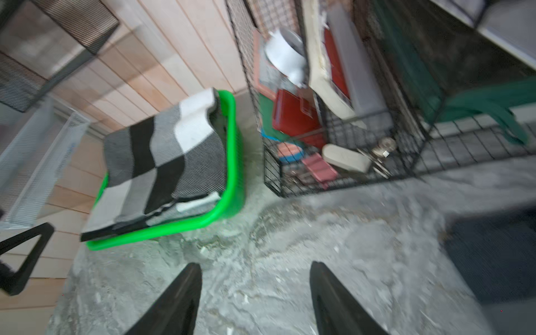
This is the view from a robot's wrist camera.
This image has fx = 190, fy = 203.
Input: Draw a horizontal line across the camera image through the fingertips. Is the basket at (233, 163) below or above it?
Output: above
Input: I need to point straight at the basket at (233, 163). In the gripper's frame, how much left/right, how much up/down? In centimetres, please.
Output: left 4.6 cm, down 4.6 cm
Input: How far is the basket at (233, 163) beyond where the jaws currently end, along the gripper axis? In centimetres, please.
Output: approximately 21.5 cm
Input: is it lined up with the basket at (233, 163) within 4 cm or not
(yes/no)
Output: no
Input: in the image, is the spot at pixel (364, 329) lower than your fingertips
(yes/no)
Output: yes
